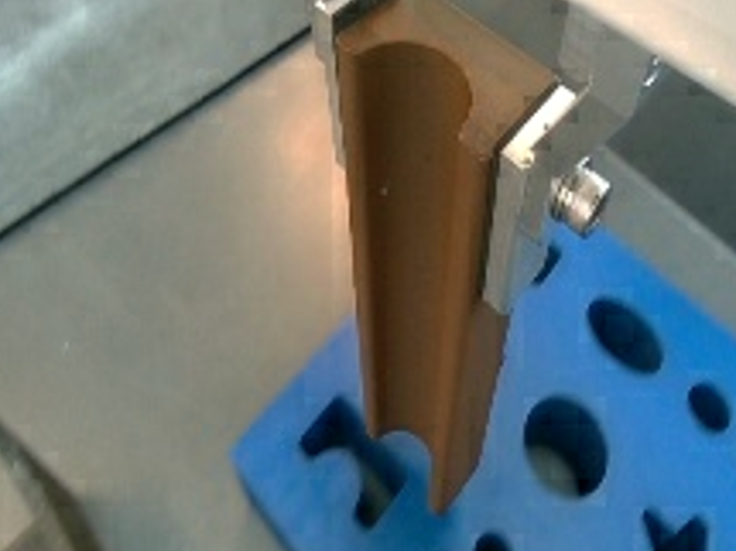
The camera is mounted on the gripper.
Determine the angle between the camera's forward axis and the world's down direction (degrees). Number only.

38

